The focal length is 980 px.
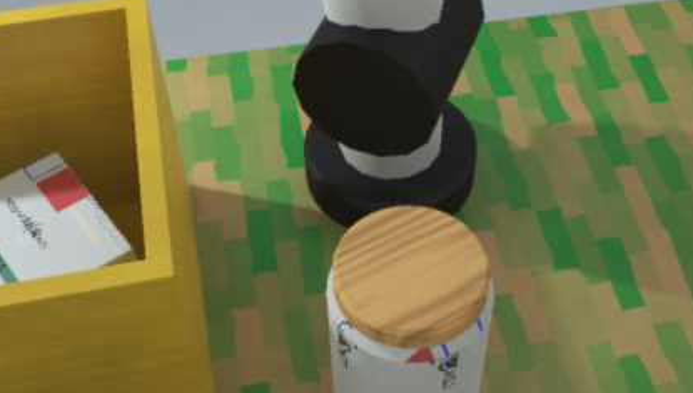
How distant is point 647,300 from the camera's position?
2.037ft

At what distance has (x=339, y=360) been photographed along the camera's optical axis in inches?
19.17

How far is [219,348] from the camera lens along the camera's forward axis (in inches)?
23.90

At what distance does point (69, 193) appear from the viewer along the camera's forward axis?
57.5cm

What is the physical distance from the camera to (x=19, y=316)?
1.430 feet

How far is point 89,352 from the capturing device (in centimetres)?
46.8

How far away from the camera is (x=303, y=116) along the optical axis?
0.731m

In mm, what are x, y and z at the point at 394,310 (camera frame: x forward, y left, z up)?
(444, -22, -51)

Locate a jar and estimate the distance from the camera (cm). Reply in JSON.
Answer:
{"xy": [408, 336], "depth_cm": 43.8}

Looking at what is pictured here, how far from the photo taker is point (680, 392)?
1.901 feet

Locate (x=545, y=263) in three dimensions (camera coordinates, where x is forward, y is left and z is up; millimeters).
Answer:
(641, -131, -44)
